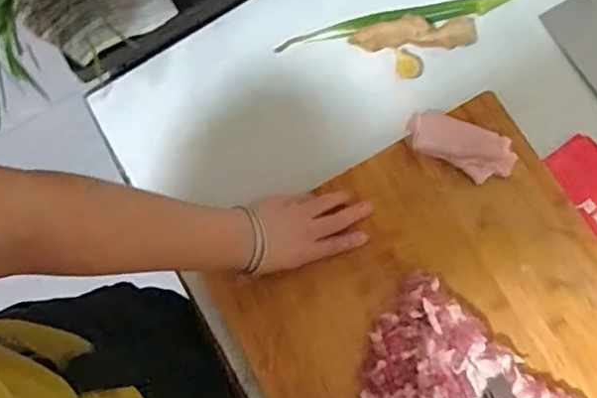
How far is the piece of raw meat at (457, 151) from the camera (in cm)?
64.6
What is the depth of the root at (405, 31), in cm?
71.2
